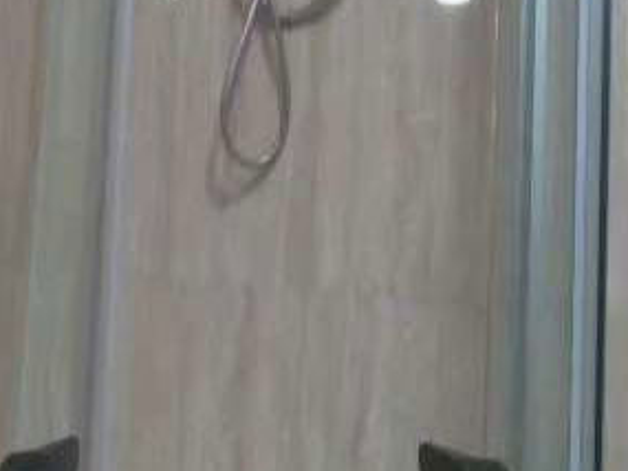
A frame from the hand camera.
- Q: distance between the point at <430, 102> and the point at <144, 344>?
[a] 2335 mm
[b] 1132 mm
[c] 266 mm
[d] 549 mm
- [d]
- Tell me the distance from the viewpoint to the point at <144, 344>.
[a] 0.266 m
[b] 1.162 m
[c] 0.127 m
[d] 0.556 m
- [b]
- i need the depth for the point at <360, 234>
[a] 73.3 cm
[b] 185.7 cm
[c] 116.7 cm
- [c]
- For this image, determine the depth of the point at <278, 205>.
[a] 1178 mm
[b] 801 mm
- [a]
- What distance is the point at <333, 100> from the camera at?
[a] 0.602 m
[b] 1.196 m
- [b]
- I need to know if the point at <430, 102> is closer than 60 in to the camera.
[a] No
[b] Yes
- [b]
